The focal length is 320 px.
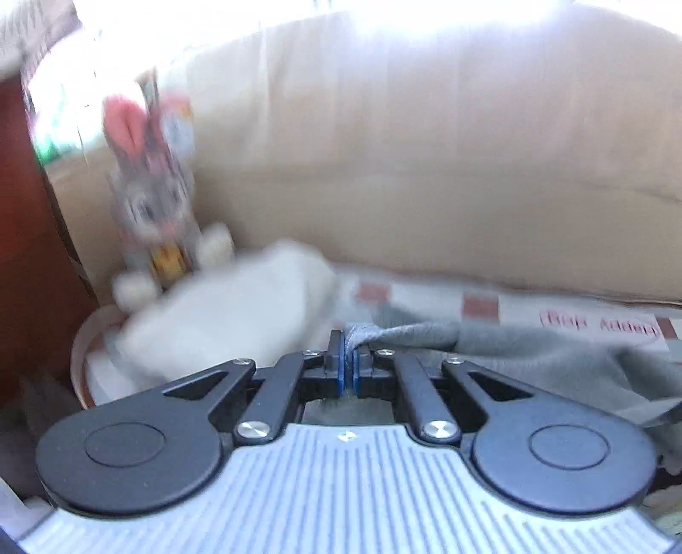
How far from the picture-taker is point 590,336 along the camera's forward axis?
41.0 centimetres

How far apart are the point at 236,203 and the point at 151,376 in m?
0.48

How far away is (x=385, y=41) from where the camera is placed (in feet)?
1.51

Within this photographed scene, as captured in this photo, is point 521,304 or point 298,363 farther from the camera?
point 521,304

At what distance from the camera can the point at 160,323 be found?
436mm

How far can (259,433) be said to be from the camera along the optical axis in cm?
6.5

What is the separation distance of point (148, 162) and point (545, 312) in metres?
0.79

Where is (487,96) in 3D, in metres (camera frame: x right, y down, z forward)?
(0.237, -0.311, 0.432)

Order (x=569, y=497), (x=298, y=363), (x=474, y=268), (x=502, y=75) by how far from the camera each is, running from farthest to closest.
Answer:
(x=474, y=268), (x=502, y=75), (x=298, y=363), (x=569, y=497)

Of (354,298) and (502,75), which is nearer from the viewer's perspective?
(502,75)

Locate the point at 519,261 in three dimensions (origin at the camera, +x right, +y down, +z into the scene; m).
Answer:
(0.335, -0.036, 0.552)

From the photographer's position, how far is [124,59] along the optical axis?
0.66 m

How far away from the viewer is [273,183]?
2.220 ft

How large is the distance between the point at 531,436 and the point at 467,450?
0.053 feet

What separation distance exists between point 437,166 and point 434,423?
1.759ft

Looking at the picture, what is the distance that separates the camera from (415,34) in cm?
43.5

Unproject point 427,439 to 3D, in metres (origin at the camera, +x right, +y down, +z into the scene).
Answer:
(0.018, 0.037, 0.064)

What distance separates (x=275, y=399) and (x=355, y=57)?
2.020 ft

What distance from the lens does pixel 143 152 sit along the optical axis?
1.531ft

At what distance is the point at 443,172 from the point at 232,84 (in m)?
0.53

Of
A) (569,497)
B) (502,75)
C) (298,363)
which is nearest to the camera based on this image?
(569,497)

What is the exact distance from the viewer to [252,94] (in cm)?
60.1

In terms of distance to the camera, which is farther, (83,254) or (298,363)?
(83,254)
